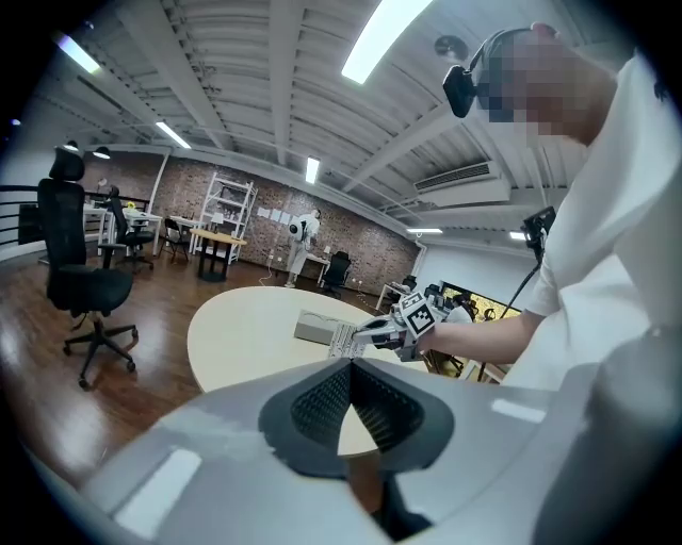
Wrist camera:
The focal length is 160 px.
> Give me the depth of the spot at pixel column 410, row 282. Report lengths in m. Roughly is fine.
4.2 meters
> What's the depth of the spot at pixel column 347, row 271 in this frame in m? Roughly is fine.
3.8 meters
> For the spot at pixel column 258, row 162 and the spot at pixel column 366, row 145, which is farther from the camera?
the spot at pixel column 258, row 162
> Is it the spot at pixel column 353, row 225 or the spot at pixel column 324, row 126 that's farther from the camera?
the spot at pixel column 353, row 225
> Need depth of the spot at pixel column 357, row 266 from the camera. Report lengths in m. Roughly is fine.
4.8 meters
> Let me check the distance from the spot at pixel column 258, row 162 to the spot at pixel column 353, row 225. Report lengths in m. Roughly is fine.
3.1 meters
